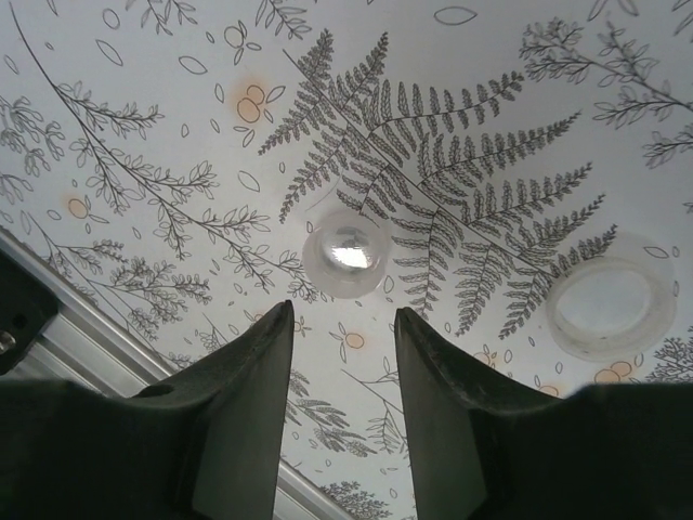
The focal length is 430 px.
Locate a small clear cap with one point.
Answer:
(347,252)

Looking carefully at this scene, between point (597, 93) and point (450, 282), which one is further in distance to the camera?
point (450, 282)

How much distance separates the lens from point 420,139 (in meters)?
0.150

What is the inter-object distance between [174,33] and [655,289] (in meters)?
0.196

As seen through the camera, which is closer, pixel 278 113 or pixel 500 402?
pixel 500 402

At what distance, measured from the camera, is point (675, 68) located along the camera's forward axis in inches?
5.07

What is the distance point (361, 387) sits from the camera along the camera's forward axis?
0.671 ft

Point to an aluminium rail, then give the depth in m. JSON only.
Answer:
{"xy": [76, 347], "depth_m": 0.226}

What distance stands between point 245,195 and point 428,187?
0.072 meters

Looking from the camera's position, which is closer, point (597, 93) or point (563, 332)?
point (597, 93)

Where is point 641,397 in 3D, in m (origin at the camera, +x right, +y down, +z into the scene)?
(0.024, 0.011, 0.034)

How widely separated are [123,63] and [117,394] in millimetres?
177

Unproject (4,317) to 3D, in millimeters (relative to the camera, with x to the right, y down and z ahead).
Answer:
(-171, 30, 209)

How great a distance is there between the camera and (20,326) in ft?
0.698

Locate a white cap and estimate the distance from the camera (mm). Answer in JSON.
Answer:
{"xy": [611, 309], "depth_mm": 153}

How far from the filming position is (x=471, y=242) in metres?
0.164

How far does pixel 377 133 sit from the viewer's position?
0.498 feet

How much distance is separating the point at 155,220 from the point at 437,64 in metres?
0.130

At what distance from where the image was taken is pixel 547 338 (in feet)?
0.579

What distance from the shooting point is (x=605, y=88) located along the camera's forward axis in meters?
0.134
